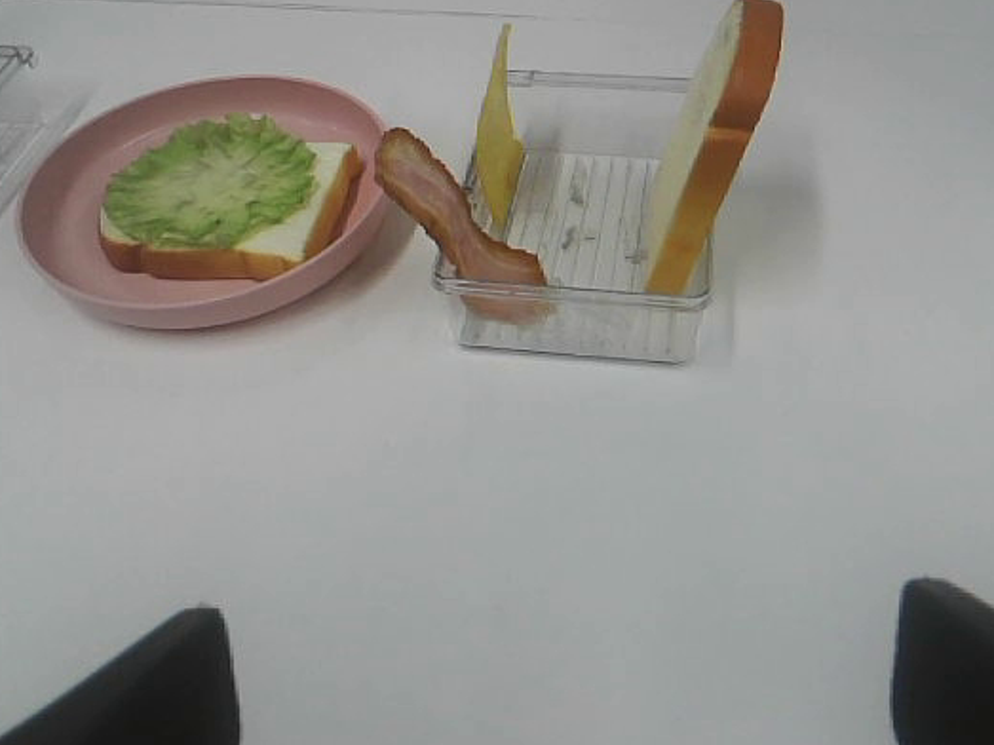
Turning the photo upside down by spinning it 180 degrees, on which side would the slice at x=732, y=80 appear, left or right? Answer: left
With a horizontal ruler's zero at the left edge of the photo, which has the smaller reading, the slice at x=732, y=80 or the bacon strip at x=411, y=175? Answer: the bacon strip
